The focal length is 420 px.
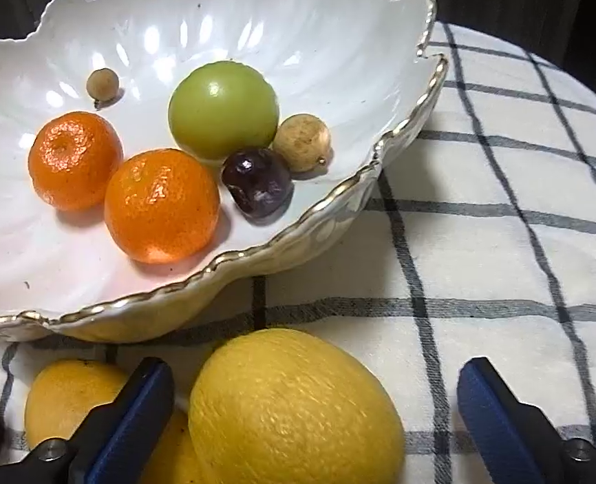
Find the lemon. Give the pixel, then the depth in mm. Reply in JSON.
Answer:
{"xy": [296, 434], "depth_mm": 87}

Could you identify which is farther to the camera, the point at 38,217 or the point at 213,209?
the point at 38,217

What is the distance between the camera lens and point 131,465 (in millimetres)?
80

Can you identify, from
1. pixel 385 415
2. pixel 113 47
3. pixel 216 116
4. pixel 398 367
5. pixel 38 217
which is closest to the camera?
pixel 385 415

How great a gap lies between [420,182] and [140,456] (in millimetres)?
163

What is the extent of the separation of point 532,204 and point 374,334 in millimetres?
102

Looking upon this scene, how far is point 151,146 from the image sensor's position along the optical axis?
21.9 cm

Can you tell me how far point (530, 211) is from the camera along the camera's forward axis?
17.7 centimetres

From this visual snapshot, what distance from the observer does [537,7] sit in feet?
1.901

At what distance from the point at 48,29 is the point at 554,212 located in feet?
1.107

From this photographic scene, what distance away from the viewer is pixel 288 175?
169mm

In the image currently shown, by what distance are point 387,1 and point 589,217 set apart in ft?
0.484

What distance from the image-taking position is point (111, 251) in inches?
6.93

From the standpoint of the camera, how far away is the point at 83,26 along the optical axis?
25.0 cm

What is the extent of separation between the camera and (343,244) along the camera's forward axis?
177mm

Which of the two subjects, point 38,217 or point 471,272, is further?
point 38,217

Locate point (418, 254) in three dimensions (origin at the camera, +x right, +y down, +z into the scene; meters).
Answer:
(0.049, 0.005, 0.170)

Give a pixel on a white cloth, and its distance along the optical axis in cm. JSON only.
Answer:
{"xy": [515, 255], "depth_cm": 16.4}

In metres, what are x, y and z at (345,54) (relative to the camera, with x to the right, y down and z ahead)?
(0.025, -0.103, 0.215)
